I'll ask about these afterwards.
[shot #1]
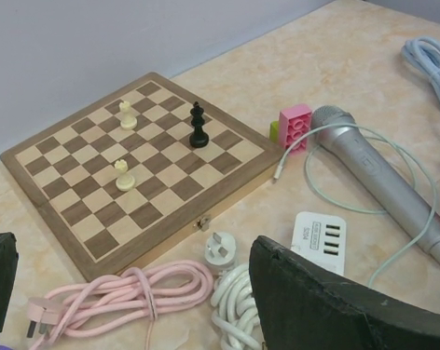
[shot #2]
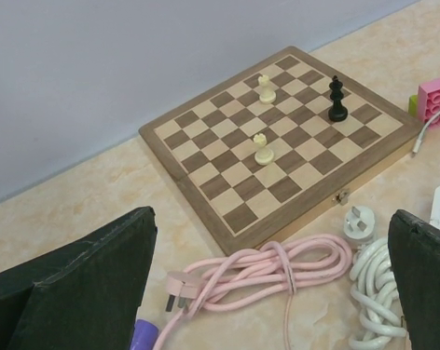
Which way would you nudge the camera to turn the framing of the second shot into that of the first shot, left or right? right
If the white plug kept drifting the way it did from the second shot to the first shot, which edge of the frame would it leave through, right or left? left
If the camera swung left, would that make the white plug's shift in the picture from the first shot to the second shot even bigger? yes
